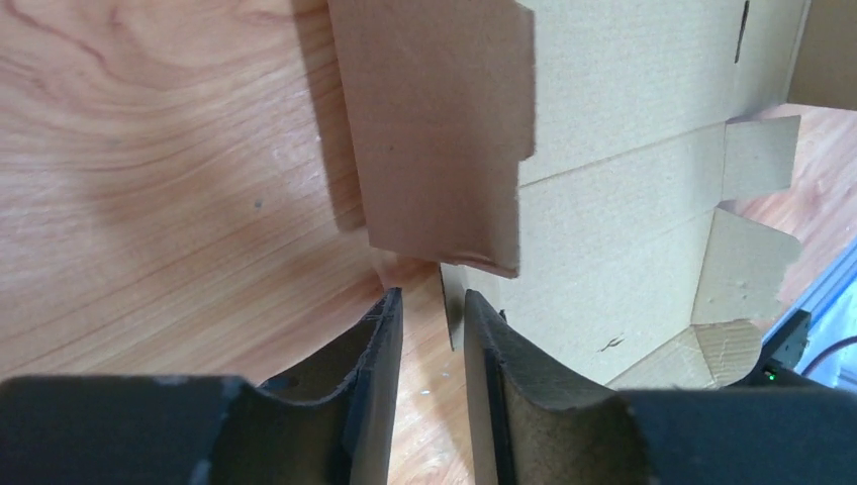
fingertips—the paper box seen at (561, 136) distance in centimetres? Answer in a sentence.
The gap between the jaw tips and the paper box seen at (561, 136) is about 8.6 centimeters.
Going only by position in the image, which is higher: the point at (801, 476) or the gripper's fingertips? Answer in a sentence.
In the image, the gripper's fingertips appear higher than the point at (801, 476).
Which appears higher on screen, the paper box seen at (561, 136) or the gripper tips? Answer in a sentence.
The paper box seen at (561, 136) is higher in the image.
